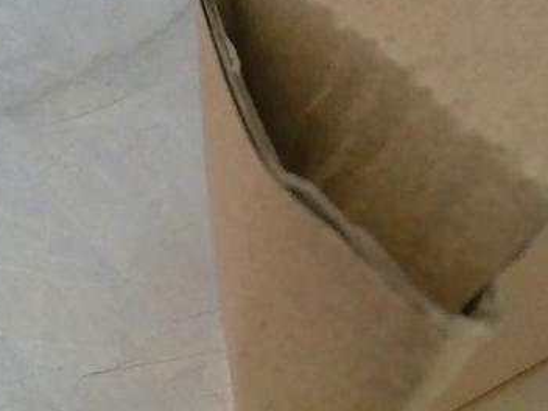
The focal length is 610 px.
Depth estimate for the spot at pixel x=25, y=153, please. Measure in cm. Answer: about 23.2 cm
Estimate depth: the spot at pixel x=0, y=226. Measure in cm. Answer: about 22.7 cm
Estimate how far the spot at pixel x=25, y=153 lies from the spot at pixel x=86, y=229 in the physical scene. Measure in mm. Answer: about 36 mm
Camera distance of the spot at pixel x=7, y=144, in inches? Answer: about 9.1 in
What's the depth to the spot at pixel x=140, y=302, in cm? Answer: about 23.5 cm
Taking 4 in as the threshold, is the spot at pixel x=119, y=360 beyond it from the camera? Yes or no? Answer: yes
